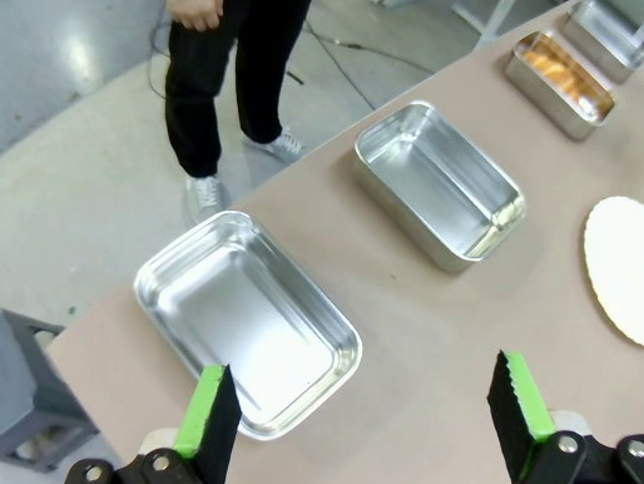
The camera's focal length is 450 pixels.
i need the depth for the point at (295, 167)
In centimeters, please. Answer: 50.8 cm.
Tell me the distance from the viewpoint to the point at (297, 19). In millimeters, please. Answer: 1009 mm.
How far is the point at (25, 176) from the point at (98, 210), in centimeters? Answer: 35.3 cm.
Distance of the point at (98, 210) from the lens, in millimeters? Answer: 1408 mm.
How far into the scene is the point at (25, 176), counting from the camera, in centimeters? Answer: 140.4 cm.
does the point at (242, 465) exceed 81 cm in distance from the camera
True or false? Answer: False.
